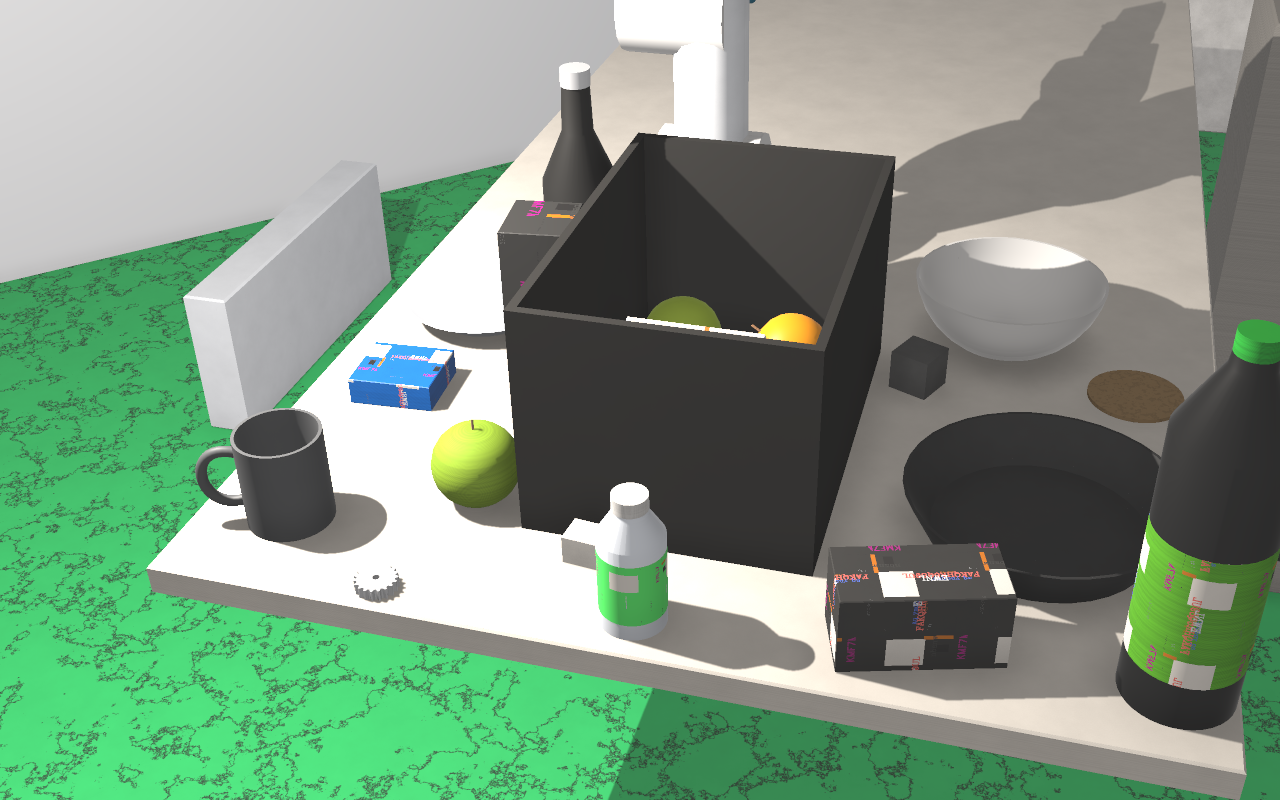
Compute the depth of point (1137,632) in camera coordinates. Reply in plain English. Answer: Its depth is about 3.4 ft.
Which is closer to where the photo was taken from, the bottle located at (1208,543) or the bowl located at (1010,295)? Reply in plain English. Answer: The bottle, by the look of it.
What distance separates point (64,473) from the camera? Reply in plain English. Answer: It's 8.9 ft away.
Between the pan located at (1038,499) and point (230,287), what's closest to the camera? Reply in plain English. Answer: I'd say the pan located at (1038,499).
